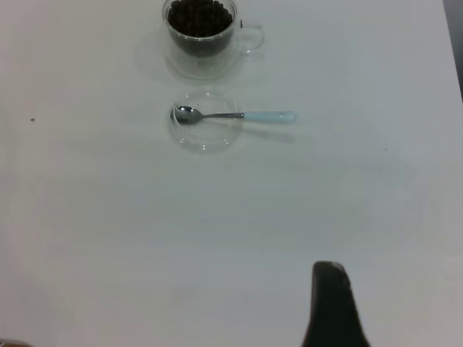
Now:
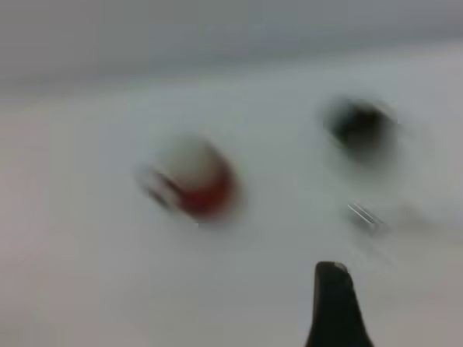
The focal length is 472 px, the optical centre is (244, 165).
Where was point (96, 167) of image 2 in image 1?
out of view
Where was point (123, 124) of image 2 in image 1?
out of view
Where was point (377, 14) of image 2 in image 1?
out of view
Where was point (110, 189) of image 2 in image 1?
out of view
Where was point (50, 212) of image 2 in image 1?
out of view
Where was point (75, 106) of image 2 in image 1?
out of view
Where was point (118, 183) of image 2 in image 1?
out of view
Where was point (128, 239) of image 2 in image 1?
out of view
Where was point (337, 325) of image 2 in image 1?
on the gripper
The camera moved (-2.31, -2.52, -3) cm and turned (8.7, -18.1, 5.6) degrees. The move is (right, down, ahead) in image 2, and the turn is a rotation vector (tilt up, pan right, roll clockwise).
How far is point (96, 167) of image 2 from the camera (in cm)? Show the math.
In image 1: out of view, so can't triangulate
Estimated depth ≈ 65.1 cm
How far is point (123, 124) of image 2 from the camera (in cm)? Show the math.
In image 1: out of view, so can't triangulate
Estimated depth ≈ 69.0 cm
